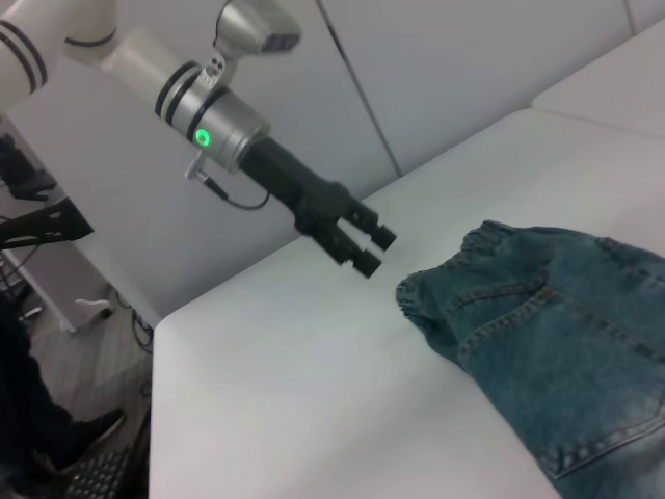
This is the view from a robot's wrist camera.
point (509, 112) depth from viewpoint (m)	0.893
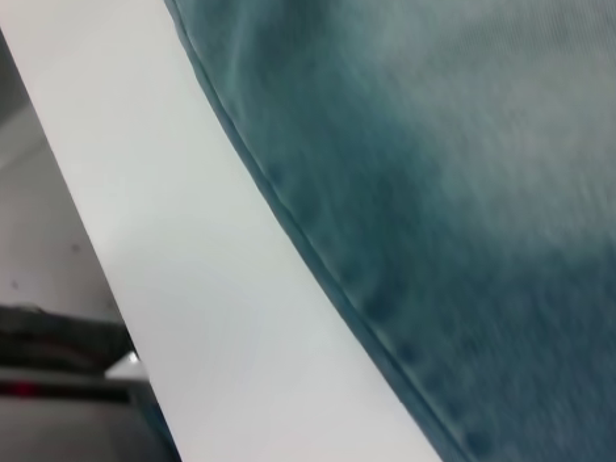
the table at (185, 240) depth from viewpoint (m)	0.321
